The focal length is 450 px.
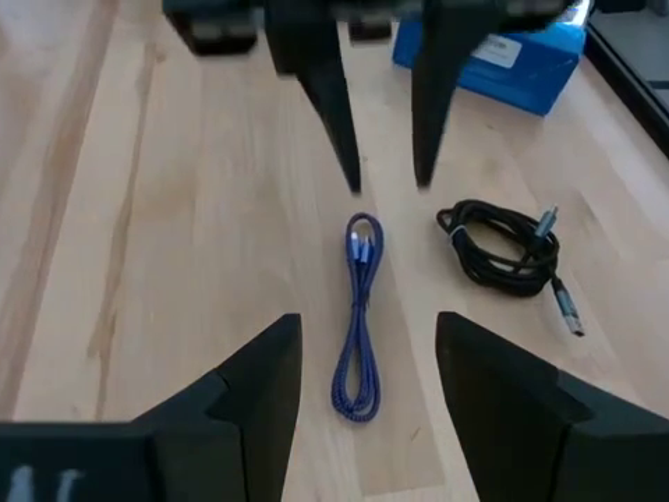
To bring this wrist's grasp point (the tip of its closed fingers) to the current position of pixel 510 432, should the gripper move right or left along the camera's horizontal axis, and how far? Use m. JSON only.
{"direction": "right", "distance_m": 0.021}

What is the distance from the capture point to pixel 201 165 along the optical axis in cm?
35.5

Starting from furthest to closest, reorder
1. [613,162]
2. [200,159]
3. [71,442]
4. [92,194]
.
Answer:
[613,162], [200,159], [92,194], [71,442]

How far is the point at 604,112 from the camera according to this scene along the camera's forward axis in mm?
463

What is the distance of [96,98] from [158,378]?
10.56 inches

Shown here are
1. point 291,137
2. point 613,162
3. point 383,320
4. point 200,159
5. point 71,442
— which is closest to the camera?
point 71,442

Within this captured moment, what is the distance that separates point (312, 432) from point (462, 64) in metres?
0.200

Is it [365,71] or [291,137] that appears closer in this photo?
[291,137]

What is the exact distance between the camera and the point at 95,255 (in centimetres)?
29.7

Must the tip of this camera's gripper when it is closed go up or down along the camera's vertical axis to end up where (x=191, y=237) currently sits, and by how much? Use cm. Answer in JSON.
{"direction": "up", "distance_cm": 2.8}

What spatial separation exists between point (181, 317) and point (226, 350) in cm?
3.7

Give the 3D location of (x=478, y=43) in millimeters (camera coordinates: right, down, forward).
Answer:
(60, -86, 189)

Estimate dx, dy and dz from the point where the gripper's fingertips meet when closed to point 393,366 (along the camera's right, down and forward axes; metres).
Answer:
(0.029, 0.052, 0.169)

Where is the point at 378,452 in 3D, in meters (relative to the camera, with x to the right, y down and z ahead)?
(0.024, 0.111, 0.248)

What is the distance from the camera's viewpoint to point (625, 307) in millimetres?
325

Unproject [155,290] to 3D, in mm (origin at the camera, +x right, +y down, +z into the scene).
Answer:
(-116, 26, 287)

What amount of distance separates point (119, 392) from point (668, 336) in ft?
1.179

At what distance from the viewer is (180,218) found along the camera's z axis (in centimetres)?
32.3

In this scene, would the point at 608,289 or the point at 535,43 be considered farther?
the point at 535,43

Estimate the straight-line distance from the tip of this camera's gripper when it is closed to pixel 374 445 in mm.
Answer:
167

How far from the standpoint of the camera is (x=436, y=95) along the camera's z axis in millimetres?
194

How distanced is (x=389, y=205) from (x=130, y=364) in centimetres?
21.5

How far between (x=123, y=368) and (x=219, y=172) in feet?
0.546

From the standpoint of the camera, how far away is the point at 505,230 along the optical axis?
1.142 ft

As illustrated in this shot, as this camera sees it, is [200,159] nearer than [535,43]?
Yes

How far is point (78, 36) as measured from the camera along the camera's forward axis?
435 millimetres

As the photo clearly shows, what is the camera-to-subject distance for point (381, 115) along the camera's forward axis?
1.377ft
